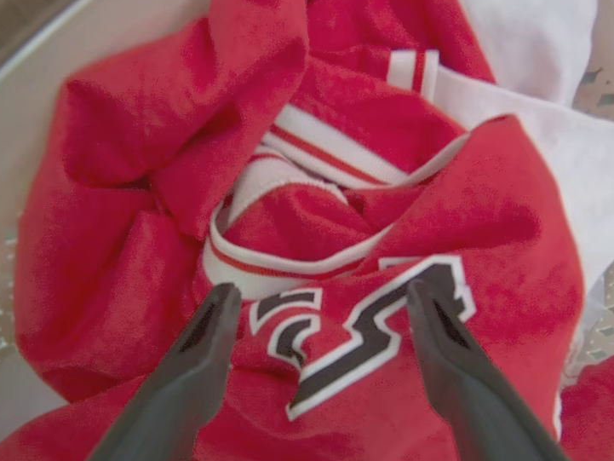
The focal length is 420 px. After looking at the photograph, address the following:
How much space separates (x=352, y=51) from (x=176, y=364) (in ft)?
0.388

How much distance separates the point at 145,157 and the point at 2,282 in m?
0.066

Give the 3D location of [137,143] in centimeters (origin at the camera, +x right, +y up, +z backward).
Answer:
(-5.0, 2.6, -12.7)

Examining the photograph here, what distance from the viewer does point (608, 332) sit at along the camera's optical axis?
18.3 centimetres

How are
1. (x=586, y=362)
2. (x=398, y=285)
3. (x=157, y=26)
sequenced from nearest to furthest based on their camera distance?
(x=398, y=285)
(x=157, y=26)
(x=586, y=362)

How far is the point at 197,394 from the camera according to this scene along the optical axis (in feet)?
0.255

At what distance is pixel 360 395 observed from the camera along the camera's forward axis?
0.098m

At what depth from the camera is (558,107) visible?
5.58 inches

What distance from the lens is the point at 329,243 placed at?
0.119m

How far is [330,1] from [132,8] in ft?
0.213

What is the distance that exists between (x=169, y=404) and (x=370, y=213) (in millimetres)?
78

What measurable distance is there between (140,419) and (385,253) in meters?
0.071

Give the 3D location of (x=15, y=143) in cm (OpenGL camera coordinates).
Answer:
(-8.0, 2.4, -11.6)

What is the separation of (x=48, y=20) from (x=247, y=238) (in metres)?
0.073

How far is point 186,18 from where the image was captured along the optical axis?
0.449ft

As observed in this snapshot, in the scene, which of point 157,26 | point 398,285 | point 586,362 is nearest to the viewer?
point 398,285

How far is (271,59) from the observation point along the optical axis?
12.8 cm

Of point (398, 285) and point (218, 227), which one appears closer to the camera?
point (398, 285)

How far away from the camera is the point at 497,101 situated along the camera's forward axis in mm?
141

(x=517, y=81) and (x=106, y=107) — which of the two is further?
(x=517, y=81)

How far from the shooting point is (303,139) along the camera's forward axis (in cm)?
14.1

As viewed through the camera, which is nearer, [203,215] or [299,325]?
[299,325]

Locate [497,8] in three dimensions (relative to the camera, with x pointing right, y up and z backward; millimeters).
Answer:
(66, 76, -145)
